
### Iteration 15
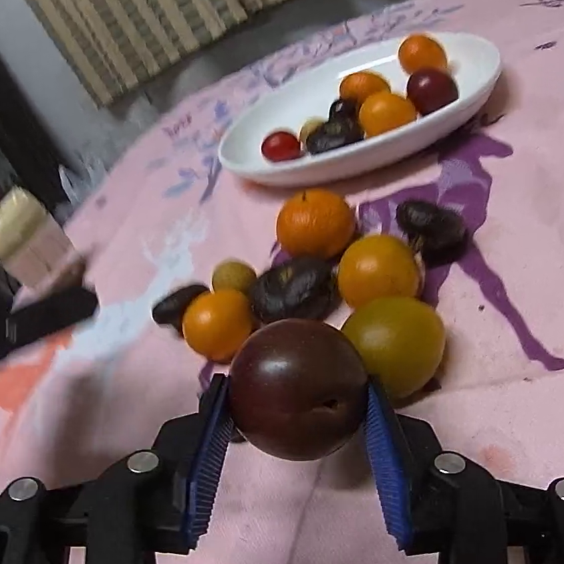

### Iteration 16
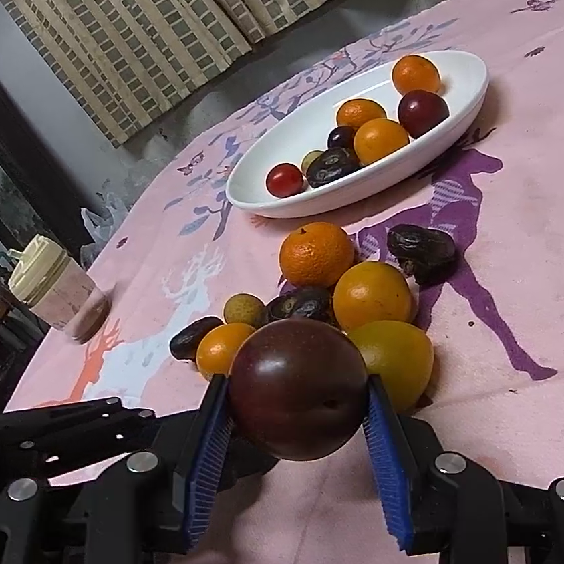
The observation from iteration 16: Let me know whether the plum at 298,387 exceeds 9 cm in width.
Nope.
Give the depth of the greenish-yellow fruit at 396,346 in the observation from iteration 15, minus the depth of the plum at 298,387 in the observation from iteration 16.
3.0 cm.
